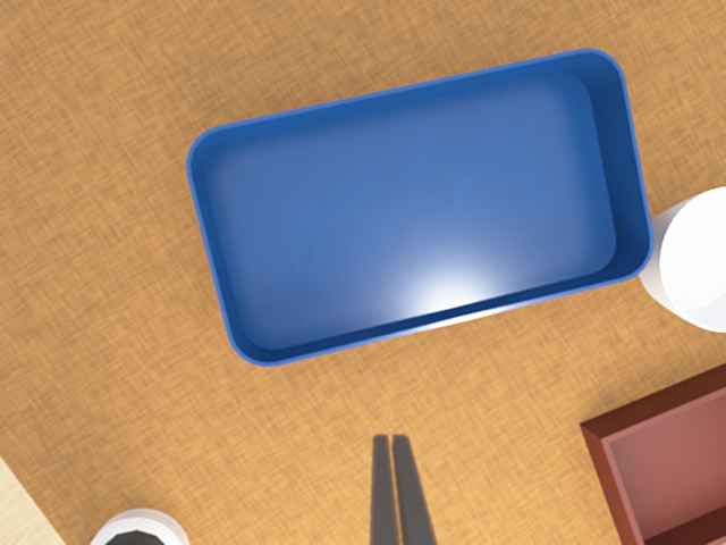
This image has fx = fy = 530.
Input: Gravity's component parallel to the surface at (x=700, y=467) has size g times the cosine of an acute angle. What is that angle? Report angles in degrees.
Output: 90
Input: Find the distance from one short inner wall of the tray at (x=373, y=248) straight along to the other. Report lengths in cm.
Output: 37.0
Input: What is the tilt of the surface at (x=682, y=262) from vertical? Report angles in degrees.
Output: 90
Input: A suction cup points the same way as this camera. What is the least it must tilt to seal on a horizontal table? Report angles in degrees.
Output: 6
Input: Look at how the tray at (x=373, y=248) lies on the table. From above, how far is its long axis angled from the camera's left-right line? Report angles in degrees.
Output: 13
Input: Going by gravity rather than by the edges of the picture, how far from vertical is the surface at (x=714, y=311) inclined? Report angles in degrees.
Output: 15
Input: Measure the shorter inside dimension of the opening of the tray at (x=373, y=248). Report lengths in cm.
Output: 19.5
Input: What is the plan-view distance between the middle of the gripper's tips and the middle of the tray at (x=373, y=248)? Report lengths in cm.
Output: 10.5
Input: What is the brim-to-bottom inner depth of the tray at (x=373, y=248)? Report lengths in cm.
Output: 5.3
